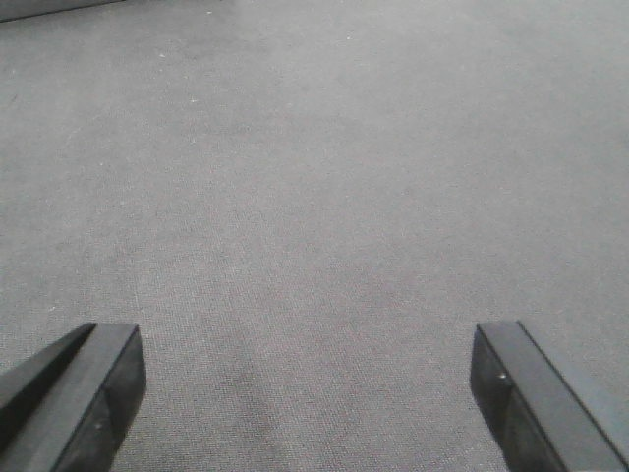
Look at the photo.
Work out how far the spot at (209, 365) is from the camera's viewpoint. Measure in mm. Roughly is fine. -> 388 millimeters
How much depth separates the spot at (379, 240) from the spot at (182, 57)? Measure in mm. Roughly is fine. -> 218 millimeters
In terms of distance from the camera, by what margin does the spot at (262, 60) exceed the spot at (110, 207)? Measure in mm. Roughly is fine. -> 174 millimeters
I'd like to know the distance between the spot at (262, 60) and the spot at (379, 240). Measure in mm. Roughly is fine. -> 343 millimeters
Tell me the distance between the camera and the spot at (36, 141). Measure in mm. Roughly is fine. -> 574 millimeters
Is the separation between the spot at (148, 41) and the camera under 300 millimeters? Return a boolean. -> False
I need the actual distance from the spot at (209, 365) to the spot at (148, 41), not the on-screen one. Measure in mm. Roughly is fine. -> 514 millimeters
